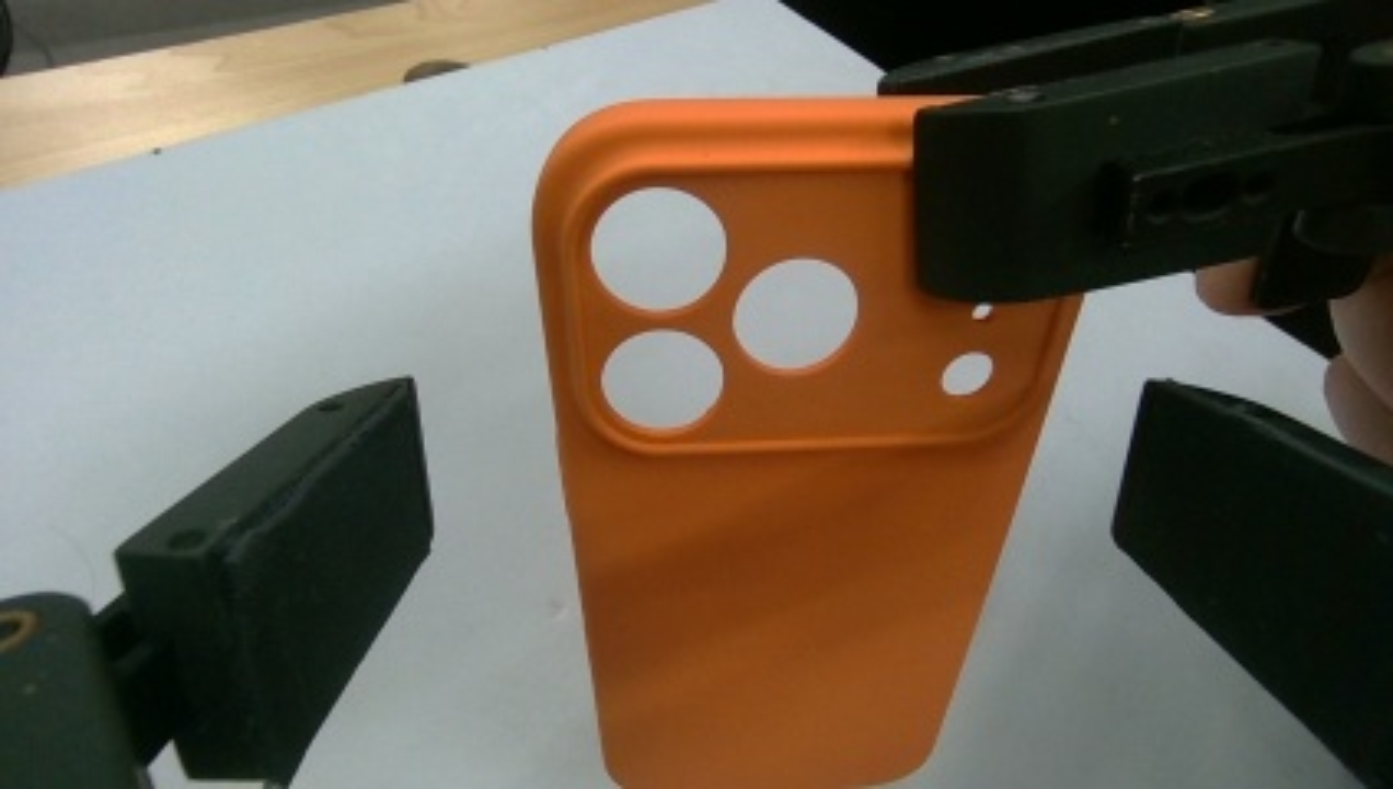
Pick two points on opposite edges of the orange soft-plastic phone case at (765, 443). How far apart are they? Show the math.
Actual size: about 6.4 cm
Opposite edges: (560, 443), (1033, 443)
Size in pixels = 1033 - 560 = 473 px
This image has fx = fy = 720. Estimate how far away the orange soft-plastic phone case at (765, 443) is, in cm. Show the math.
Depth = focal length * actual size / size in pixels = 720 * 6.4 / 473 = 9.7 cm
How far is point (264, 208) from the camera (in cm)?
28.3
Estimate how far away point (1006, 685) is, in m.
0.236
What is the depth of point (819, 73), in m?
0.454
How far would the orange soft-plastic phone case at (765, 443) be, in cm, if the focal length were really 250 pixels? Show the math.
Depth = focal length * actual size / size in pixels = 250 * 6.4 / 473 = 3.4 cm
